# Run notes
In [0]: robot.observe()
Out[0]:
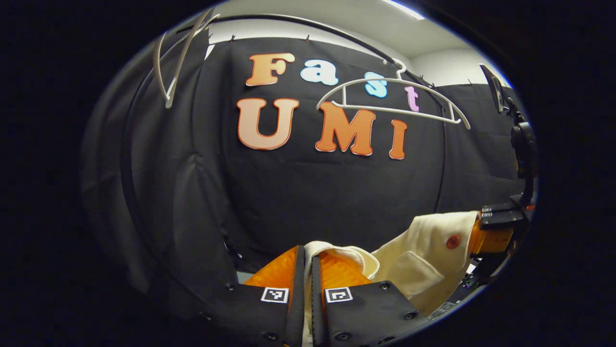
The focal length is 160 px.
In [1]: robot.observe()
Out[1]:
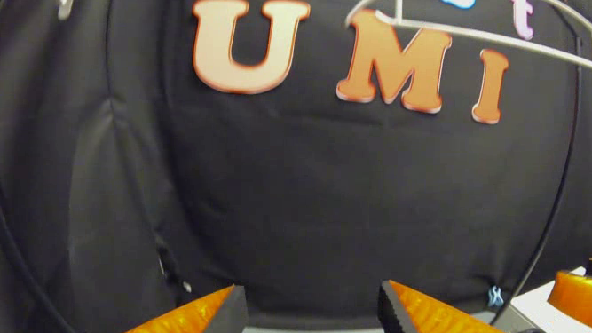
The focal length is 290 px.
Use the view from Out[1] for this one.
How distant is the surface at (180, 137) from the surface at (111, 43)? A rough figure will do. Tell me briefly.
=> About 42 centimeters.
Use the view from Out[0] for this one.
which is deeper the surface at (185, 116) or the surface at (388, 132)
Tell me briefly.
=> The surface at (388, 132) is more distant.
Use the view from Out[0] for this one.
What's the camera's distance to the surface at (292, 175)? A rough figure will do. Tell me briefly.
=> The surface at (292, 175) sits about 80 centimeters away.
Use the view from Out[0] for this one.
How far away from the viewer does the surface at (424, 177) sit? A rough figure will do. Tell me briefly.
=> Looks like 91 centimeters.
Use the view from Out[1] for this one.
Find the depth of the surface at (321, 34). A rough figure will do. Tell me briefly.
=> The camera is 72 centimeters from the surface at (321, 34).
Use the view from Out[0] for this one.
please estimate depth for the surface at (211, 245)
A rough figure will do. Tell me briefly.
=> It's 65 centimeters away.
